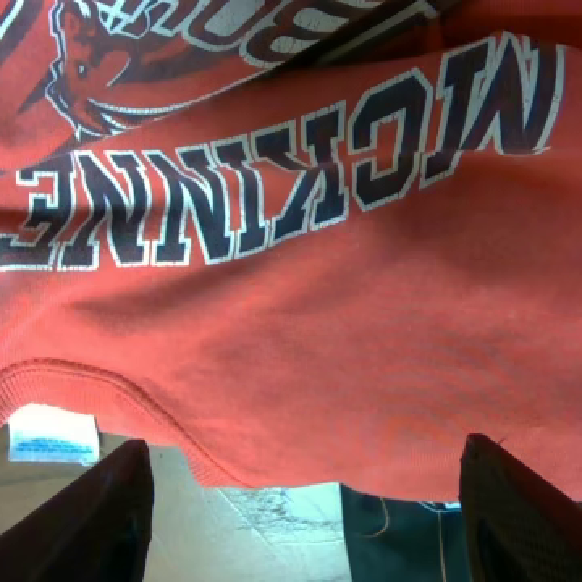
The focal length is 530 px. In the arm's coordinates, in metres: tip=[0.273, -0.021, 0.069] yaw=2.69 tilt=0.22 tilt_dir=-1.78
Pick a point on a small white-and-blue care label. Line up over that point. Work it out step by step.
Small white-and-blue care label: pixel (54, 434)
Spot straight below the gripper: (316, 345)
Gap right in the image ≈ -0.096 m
Gap up in the image ≈ -0.039 m
Image right, in the arm's axes = (cos(yaw), sin(yaw)) = (cos(2.69), sin(2.69)) = (-0.900, 0.436)
Image up, in the arm's axes = (-sin(yaw), cos(yaw)) = (-0.436, -0.900)
Move = gap right × image right + gap up × image up = -0.096 × (-0.900, 0.436) + (-0.039) × (-0.436, -0.900) = (0.103, -0.007) m
Target = tip + move = (0.273, -0.021) + (0.103, -0.007) = (0.376, -0.028) m
Length of the move = √(0.103² + (-0.007)²) = 0.103 m
Lined up before the move (within 0.02 m)? 0.103 ≥ 0.02, so no
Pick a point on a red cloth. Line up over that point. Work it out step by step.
Red cloth: pixel (560, 304)
Spot straight below the gripper: (316, 345)
Gap right in the image ≈ 0.076 m
Gap up in the image ≈ 0.015 m
Image right, in the arm's axes = (cos(yaw), sin(yaw)) = (cos(2.69), sin(2.69)) = (-0.900, 0.436)
Image up, in the arm's axes = (-sin(yaw), cos(yaw)) = (-0.436, -0.900)
Move = gap right × image right + gap up × image up = 0.076 × (-0.900, 0.436) + 0.015 × (-0.436, -0.900) = (-0.075, 0.020) m
Target = tip + move = (0.273, -0.021) + (-0.075, 0.020) = (0.198, -0.001) m
Length of the move = √((-0.075)² + 0.020²) = 0.078 m
Lined up before the move (within 0.02 m)? 0.078 ≥ 0.02, so no
